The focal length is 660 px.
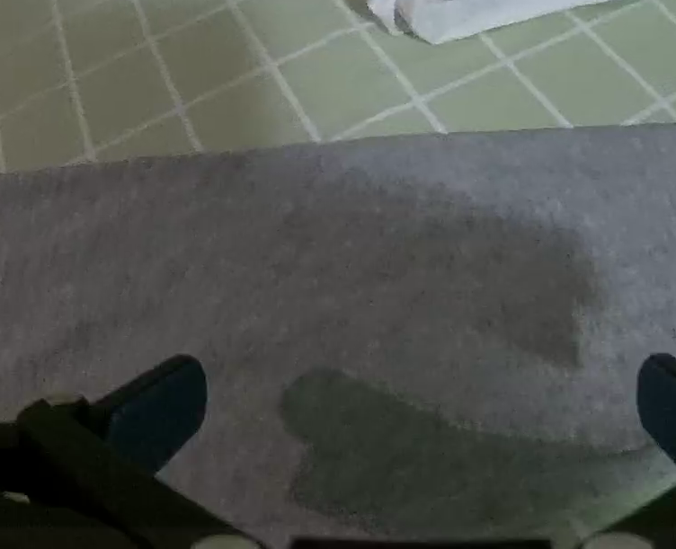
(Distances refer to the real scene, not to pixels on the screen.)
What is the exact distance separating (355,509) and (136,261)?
104 millimetres

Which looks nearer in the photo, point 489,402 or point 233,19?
point 489,402

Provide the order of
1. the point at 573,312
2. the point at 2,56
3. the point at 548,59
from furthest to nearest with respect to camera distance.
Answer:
the point at 2,56 > the point at 548,59 > the point at 573,312

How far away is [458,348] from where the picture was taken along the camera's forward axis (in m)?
0.184

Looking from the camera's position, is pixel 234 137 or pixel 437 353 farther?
pixel 234 137

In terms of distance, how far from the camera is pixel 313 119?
231 mm

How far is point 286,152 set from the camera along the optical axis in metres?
0.225

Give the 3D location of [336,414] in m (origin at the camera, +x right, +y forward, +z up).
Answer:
(-0.001, 0.180, -0.038)

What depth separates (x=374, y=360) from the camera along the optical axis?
18.6 cm

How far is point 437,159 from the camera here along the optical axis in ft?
0.706

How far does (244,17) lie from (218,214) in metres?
0.097

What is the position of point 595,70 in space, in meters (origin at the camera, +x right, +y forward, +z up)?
(0.093, 0.225, 0.073)

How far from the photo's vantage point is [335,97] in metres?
0.234

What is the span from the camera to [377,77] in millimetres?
236

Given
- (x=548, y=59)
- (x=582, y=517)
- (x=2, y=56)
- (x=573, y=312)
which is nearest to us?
(x=582, y=517)

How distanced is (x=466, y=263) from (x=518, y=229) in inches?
0.78

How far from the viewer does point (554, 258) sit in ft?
0.632

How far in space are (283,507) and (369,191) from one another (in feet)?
0.330

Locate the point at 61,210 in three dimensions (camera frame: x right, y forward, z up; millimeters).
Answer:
(-99, 226, 20)

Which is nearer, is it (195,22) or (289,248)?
(289,248)

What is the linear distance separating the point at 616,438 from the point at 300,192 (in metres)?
0.122

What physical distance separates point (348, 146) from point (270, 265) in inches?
1.96

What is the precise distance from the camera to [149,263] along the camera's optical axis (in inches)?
8.30
